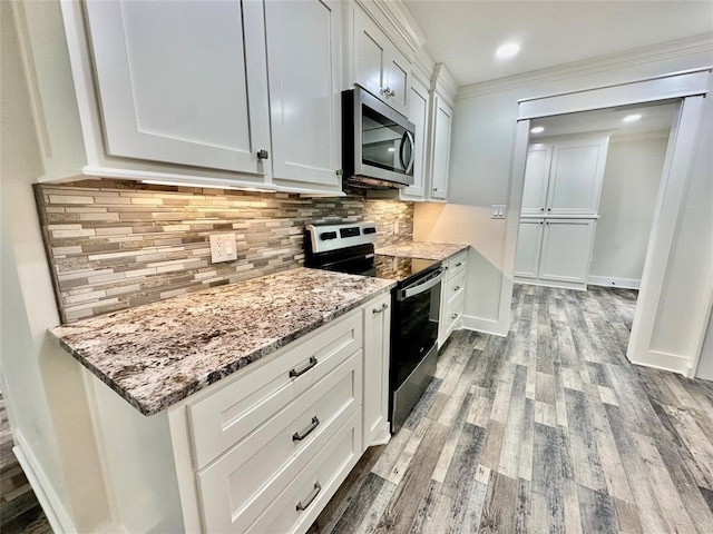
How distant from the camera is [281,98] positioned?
1083 millimetres

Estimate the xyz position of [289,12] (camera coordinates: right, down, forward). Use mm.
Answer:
(-250, -945, 1076)

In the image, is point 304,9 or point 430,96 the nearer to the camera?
point 304,9

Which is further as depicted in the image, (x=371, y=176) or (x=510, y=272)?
(x=510, y=272)

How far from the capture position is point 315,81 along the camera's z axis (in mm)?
1236

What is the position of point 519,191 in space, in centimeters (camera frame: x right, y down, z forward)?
(147, -68, 261)

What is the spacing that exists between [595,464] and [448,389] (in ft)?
2.71

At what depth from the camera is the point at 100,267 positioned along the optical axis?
0.91 m

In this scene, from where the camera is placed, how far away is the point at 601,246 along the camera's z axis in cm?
468

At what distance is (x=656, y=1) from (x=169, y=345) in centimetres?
287

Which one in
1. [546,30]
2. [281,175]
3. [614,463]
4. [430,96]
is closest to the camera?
[281,175]

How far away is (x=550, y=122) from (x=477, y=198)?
179 centimetres

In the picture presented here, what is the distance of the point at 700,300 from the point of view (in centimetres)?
217

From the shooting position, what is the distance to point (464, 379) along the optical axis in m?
2.18

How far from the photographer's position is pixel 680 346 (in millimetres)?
2285

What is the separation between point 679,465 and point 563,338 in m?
1.49

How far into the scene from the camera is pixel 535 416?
1794mm

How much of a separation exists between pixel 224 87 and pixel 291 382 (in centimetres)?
92

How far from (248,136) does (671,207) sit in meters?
2.94

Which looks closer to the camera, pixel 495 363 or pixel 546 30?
pixel 546 30

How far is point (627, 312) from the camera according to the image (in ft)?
11.7

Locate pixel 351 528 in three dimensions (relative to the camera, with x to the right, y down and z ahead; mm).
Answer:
(-20, 1057, 1168)

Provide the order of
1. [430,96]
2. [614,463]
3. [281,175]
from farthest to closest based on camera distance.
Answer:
1. [430,96]
2. [614,463]
3. [281,175]
